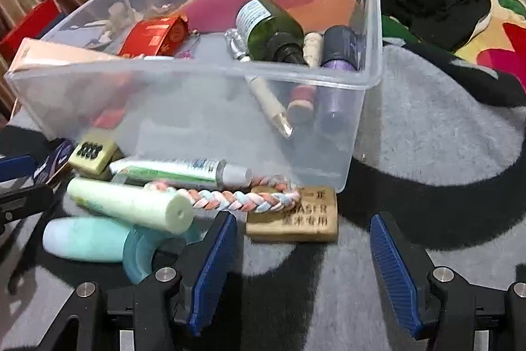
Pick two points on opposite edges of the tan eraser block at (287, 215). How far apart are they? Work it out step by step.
Real span ≈ 3.9 cm
Edges: (247, 215), (338, 215)
Span in pixels = 338 − 247 = 91 px
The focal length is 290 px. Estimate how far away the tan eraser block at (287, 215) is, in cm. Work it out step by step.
Distance = focal length × real span ÷ span in pixels = 290 × 3.9 ÷ 91 = 12.4 cm
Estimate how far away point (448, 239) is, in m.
0.120
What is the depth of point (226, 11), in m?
0.233
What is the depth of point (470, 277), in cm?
10.6
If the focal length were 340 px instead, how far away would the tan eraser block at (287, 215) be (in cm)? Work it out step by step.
Distance = focal length × real span ÷ span in pixels = 340 × 3.9 ÷ 91 = 14.6 cm
